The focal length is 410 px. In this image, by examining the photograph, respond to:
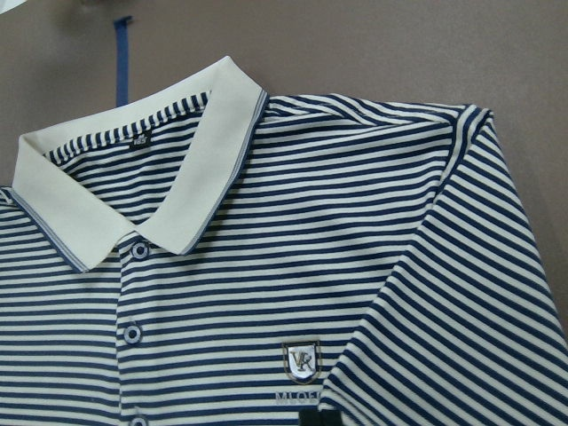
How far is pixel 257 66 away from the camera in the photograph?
0.279m

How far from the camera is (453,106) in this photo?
22.3cm

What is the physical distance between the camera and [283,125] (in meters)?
0.248

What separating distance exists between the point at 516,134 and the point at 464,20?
0.079 m

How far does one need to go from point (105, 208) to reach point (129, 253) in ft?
0.124

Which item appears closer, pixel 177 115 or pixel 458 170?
pixel 458 170

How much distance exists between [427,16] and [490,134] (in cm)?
9.3

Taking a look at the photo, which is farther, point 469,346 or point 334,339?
point 334,339

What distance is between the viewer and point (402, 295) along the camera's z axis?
201 mm

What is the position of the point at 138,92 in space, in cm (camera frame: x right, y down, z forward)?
(-10.7, -8.7, 30.1)

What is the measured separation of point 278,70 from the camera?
274 millimetres

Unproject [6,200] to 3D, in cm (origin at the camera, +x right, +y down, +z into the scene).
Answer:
(-19.8, -0.8, 29.2)

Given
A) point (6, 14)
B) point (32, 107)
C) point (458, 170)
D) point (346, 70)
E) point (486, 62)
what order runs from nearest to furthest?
point (458, 170) → point (486, 62) → point (346, 70) → point (32, 107) → point (6, 14)

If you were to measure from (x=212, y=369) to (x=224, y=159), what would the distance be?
0.123m

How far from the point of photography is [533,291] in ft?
0.611

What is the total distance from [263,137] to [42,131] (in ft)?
0.538

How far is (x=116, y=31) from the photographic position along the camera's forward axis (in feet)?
1.057

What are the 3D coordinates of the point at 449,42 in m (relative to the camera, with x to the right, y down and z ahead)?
(0.098, -0.102, 0.246)

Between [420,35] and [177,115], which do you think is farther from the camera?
[177,115]

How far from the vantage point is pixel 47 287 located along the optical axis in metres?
0.273

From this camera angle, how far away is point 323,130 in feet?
0.803

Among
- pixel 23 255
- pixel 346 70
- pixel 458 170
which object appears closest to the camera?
pixel 458 170

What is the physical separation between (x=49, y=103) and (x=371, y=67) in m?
0.248
